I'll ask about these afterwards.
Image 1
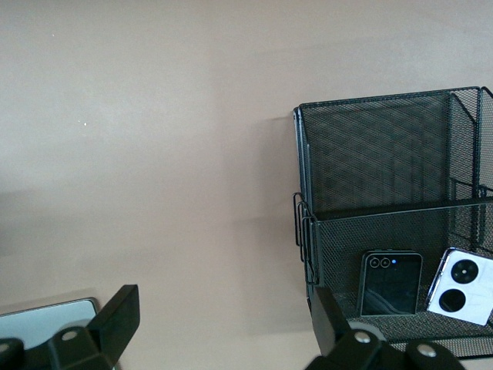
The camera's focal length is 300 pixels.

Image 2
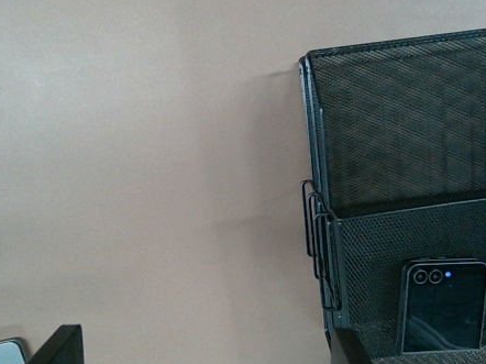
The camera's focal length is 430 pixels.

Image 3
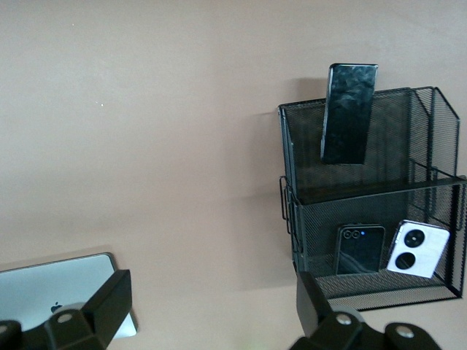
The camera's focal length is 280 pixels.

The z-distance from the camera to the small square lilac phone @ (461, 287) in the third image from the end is 0.37 m.
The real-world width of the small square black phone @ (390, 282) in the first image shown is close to 0.08 m.
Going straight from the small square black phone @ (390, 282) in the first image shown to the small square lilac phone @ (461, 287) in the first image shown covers 0.09 m.
